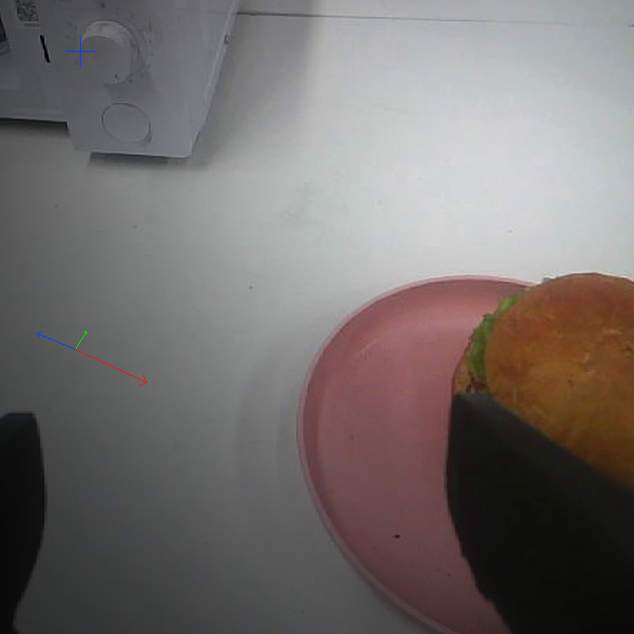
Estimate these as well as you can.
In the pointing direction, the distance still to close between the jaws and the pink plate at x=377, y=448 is two hundred nineteen millimetres.
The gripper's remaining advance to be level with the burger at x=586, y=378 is one hundred fifty-five millimetres.
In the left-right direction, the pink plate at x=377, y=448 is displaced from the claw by eighty millimetres to the right.
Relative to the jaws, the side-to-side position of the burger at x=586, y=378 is one hundred forty-seven millimetres to the right.
